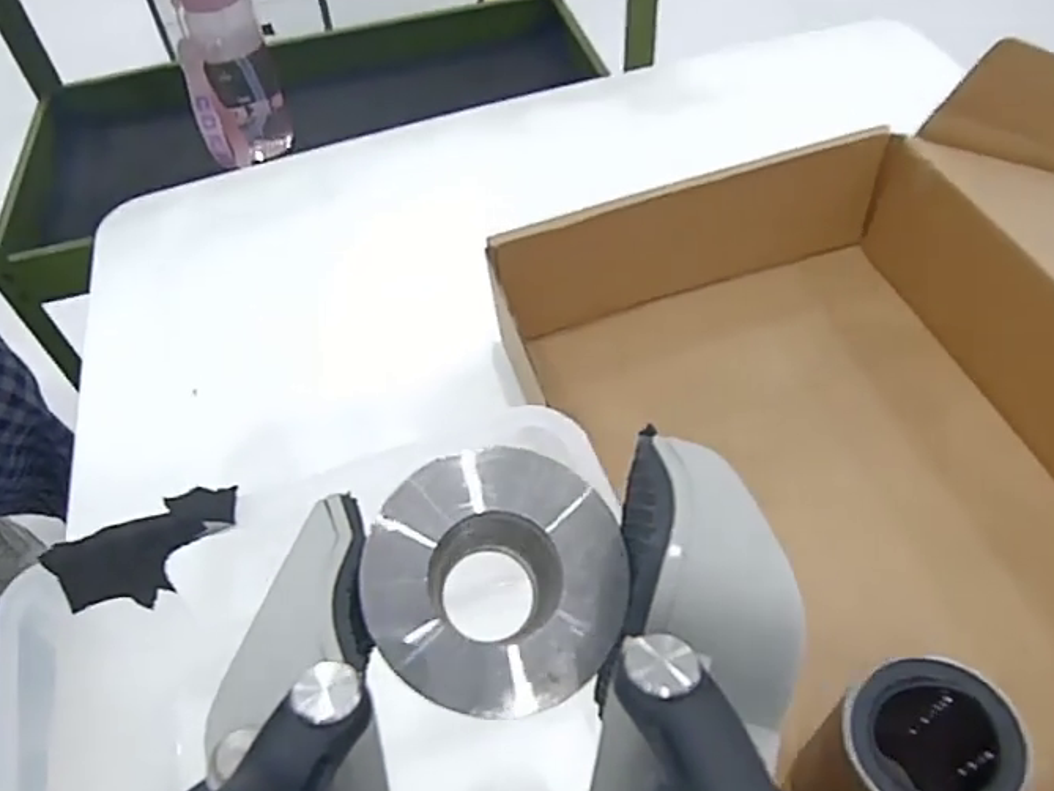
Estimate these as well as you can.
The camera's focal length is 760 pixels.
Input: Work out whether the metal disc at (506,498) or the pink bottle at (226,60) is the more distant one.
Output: pink bottle
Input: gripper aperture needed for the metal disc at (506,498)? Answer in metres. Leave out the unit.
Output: 0.039
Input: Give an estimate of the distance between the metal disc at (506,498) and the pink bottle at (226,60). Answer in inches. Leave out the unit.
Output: 33.3
